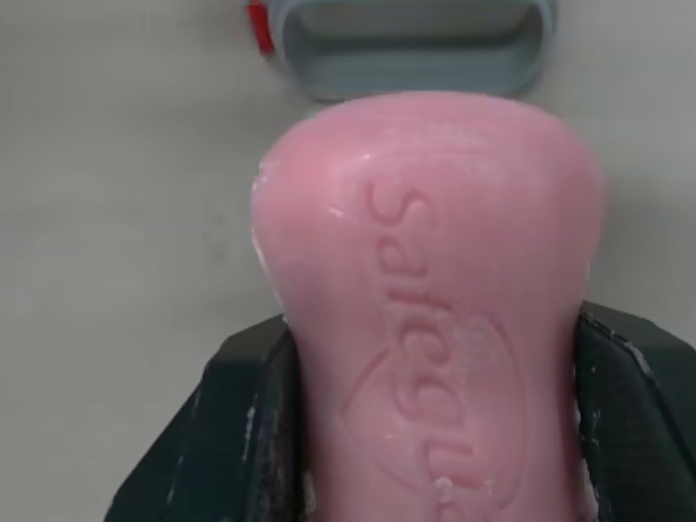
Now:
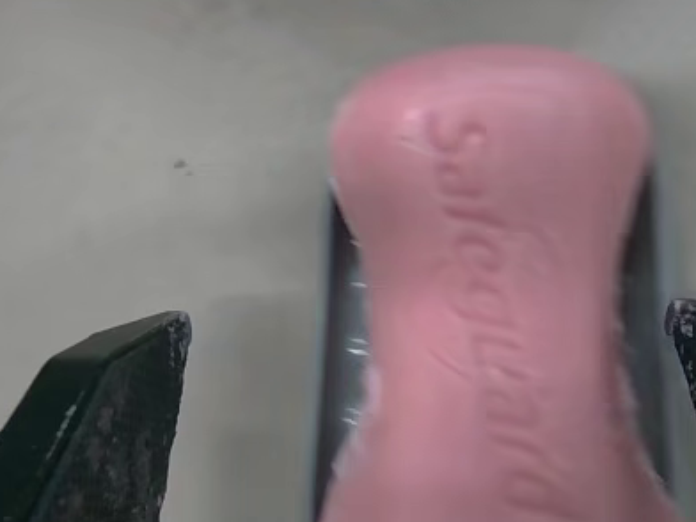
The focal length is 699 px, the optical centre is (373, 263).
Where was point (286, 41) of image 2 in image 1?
hidden
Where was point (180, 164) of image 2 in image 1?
[217, 238]
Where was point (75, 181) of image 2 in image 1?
[132, 247]
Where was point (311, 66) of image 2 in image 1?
hidden
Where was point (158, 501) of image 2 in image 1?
on the gripper
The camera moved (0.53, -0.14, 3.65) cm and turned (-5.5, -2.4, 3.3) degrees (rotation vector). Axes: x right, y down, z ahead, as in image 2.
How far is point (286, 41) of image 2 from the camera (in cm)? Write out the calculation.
Same point in image 1: hidden, so can't triangulate
Depth ≈ 13.6 cm
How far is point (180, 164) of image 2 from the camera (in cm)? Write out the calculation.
Same point in image 1: (217, 238)
Lens distortion: small
Corrected for the turn = (217, 238) rotated by (5.5, 2.4, -3.3) degrees = (243, 179)
Parallax in x = 243 - 180 = 63 px
Pixels from centre = 243 - 373 = -130 px
Depth = (focal length · move right - pixels from centre · move ahead) / parallax = (699 · 0.53 - (-130) · 3.65) / 63 = (370.47 - (-474.5)) / 63 = 844.97 / 63 = 13.4 cm
